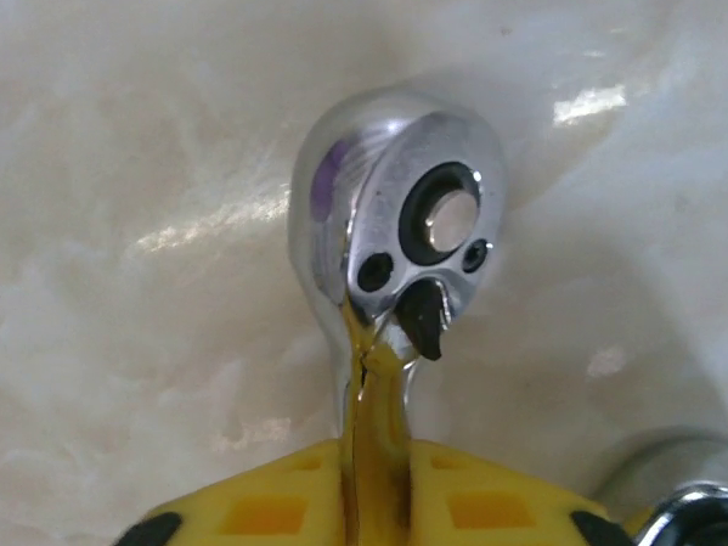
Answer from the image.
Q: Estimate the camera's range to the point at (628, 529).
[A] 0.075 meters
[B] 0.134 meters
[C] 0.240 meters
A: [A] 0.075 meters
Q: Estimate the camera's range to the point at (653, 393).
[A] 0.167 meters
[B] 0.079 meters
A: [B] 0.079 meters
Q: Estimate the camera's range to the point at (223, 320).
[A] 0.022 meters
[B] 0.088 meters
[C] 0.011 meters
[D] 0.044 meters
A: [B] 0.088 meters
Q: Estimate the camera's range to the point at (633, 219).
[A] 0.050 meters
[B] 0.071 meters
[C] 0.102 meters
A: [B] 0.071 meters
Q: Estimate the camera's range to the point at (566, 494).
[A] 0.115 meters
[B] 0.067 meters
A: [B] 0.067 meters
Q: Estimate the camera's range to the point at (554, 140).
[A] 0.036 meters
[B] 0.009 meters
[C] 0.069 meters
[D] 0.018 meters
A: [C] 0.069 meters
